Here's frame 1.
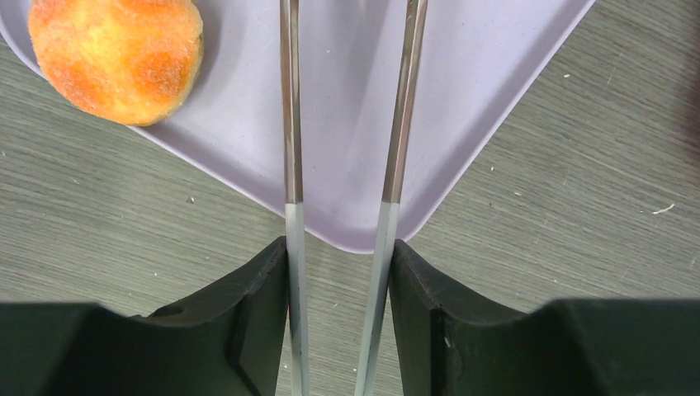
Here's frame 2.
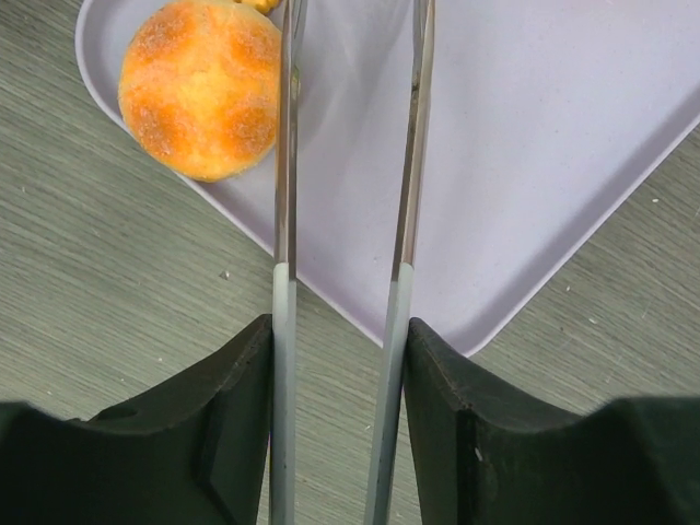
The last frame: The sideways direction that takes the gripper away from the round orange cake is right.
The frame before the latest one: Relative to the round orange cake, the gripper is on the right.
